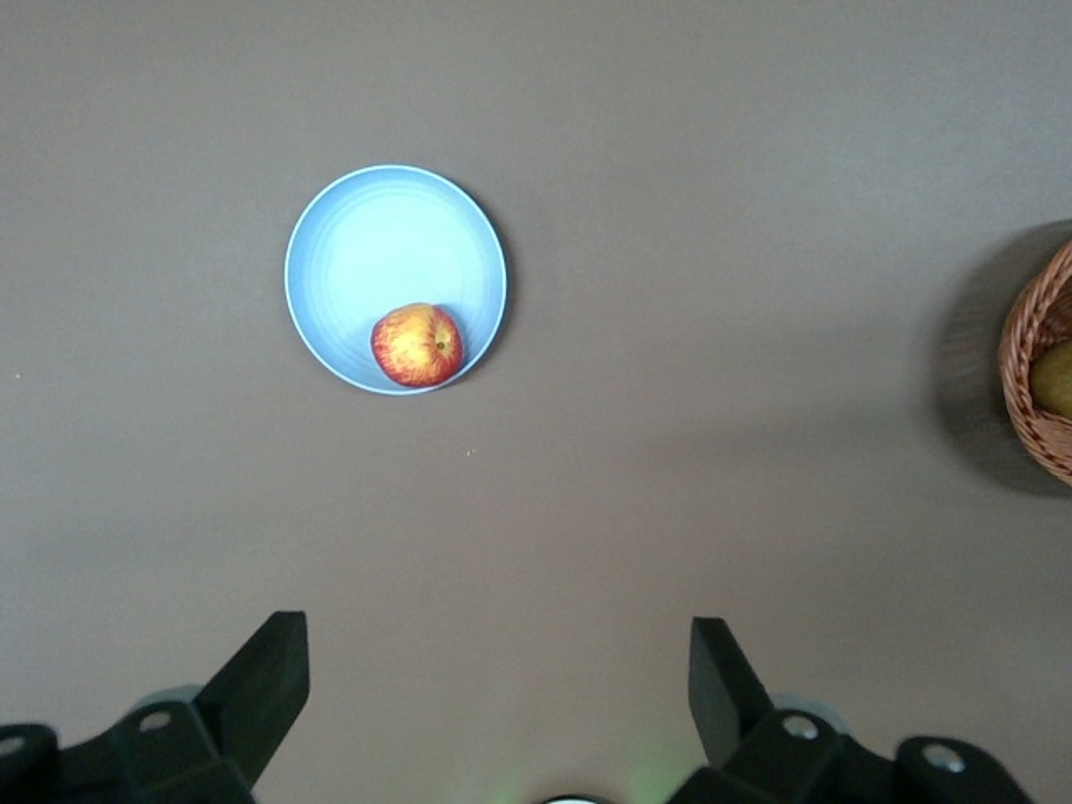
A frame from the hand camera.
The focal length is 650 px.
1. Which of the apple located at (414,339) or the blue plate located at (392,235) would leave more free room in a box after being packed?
the apple
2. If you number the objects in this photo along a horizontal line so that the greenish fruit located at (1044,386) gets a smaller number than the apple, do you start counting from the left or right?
right
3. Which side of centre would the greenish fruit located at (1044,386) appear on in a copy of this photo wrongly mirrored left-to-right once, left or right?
left
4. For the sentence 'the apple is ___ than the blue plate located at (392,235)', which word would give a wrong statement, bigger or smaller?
bigger
